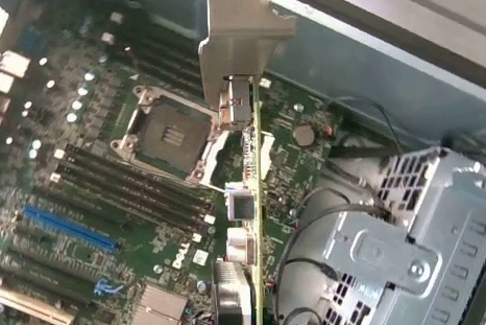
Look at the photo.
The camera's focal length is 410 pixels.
Give me the width of the CPU socket at pixel (x=173, y=140), please.
1. 8.7 cm
2. 14.6 cm
3. 3.1 cm
4. 5.2 cm
Answer: 1
i need the depth for the CPU socket at pixel (x=173, y=140)
1. 4.0 cm
2. 38.8 cm
3. 8.5 cm
4. 18.2 cm
Answer: 2
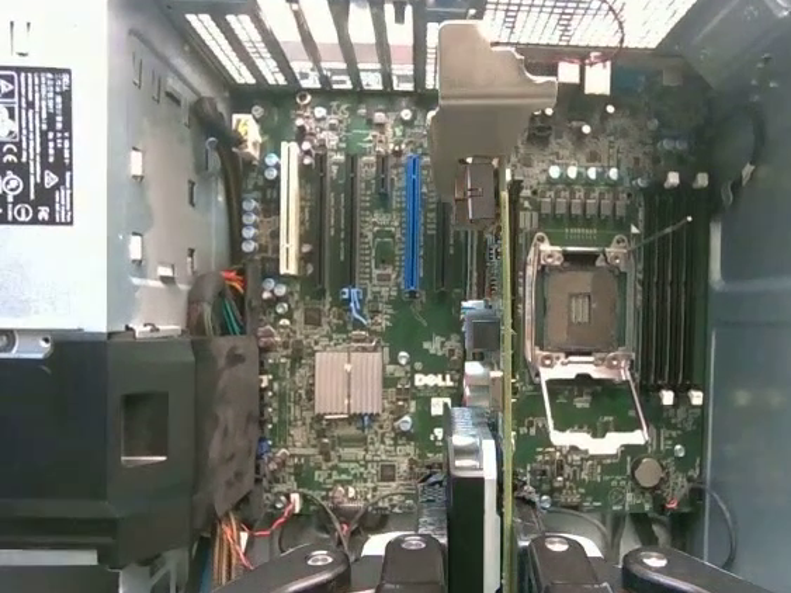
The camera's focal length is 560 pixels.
i need the depth for the motherboard at pixel (x=380, y=332)
1. 22.8 cm
2. 37.7 cm
Answer: 2
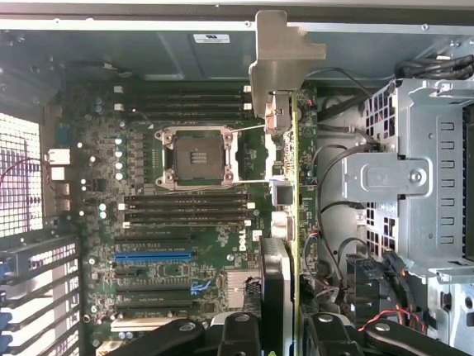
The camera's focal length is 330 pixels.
i need the depth for the CPU socket at pixel (x=196, y=153)
1. 74.4 cm
2. 38.7 cm
3. 20.1 cm
4. 10.5 cm
Answer: 2
